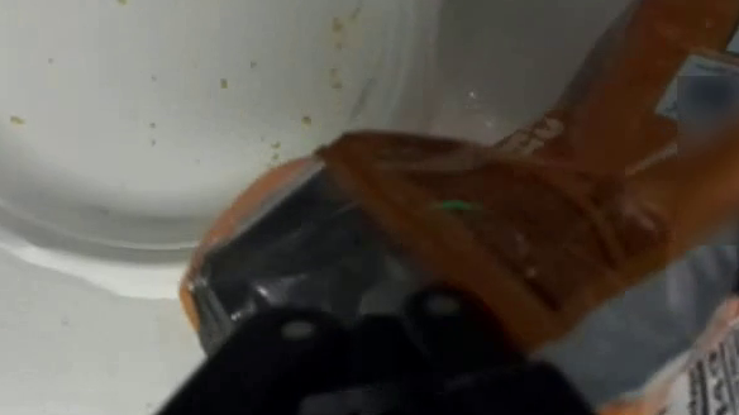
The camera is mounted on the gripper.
From the camera, how far is the spot at (113, 65)? No need to be exact. Answer in a sentence.

The distance from the camera to the spot at (113, 65) is 0.24 m.

Next: the packet seen at (508, 223) or the spot at (551, 20), which is closer to the camera? Answer in a sentence.

From the camera's viewpoint, the closer of the packet seen at (508, 223) and the spot at (551, 20) is the packet seen at (508, 223).

How far away does the spot at (561, 66) sit from the point where this was shot? No need to be exact. Answer in a sentence.

The depth of the spot at (561, 66) is 0.24 m.

Find the depth of the spot at (339, 127). No need to be exact. Answer in a sentence.

The photo places the spot at (339, 127) at a depth of 0.25 m.

Compute the depth of the spot at (160, 6) in camera coordinates. No need to be exact. Answer in a sentence.

From the viewpoint of this photo, the spot at (160, 6) is 0.24 m away.

How much distance separates the camera from the spot at (177, 167)? No need to be exact. Answer in a sentence.

The photo places the spot at (177, 167) at a depth of 0.25 m.

How far is the packet seen at (508, 223) from the spot at (339, 127)? No need to be exact. Answer in a sentence.

Measured point to point, the packet seen at (508, 223) and the spot at (339, 127) are 0.10 m apart.

Say how far the spot at (113, 65) is from the spot at (561, 66). No need to be exact. Answer in a sentence.

The estimated distance from the spot at (561, 66) to the spot at (113, 65) is 0.12 m.

